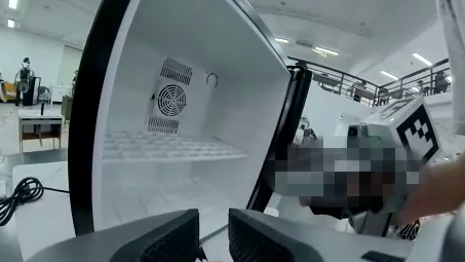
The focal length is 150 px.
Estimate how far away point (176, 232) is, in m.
0.079
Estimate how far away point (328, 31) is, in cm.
374.3
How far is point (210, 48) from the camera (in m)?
0.330
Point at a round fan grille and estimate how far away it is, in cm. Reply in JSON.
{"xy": [171, 100], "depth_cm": 36.8}
